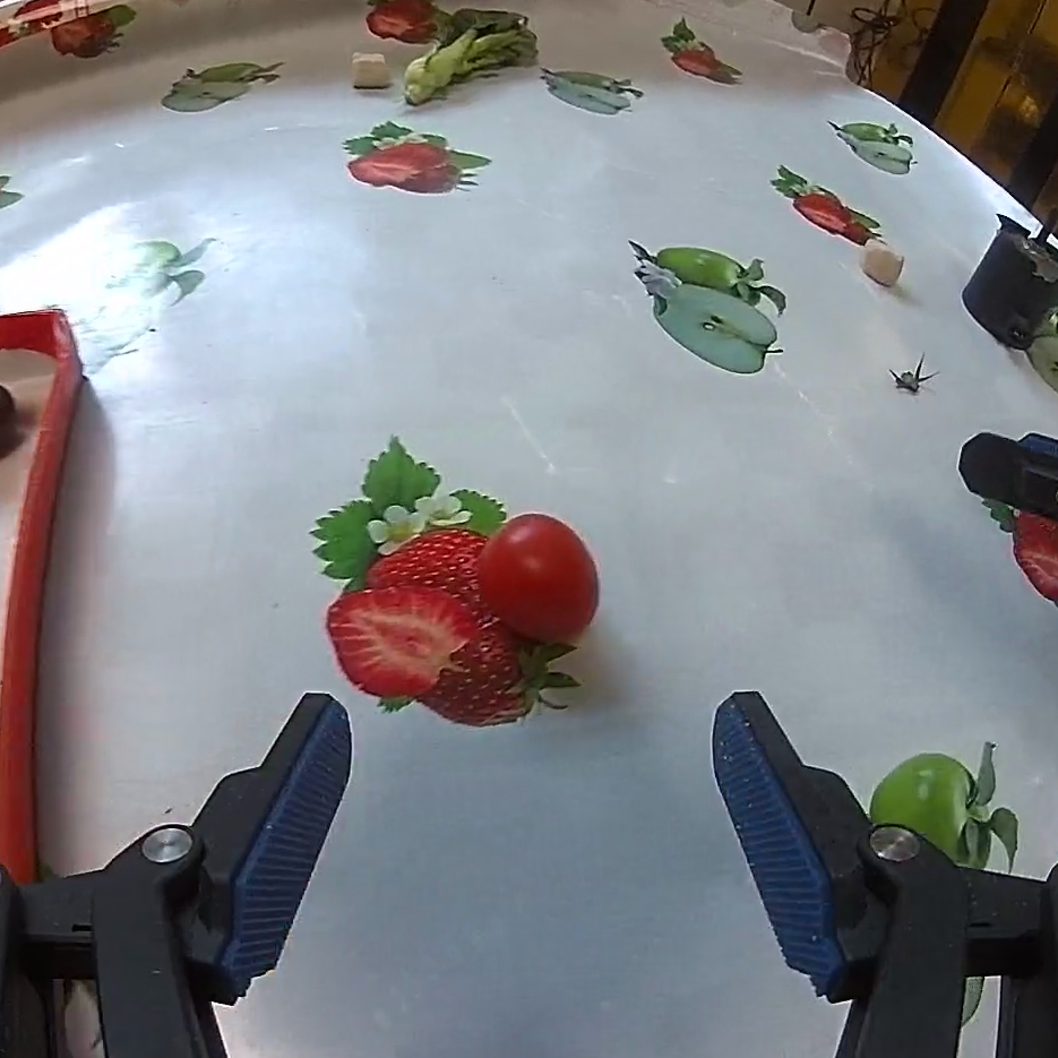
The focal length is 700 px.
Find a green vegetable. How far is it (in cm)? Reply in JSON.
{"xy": [473, 44], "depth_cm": 40.4}
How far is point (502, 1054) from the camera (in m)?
0.129
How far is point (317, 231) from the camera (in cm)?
28.4
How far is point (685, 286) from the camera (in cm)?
30.2
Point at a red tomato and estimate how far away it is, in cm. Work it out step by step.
Position in the image: (536, 570)
Edges: (495, 534), (586, 625)
Size in the image = √((586 - 495)² + (625 - 534)²) = 129 px
Physical size ≈ 3.3 cm
Distance = focal length × physical size / size in the image = 700 × 3.3 / 129 = 17.9 cm
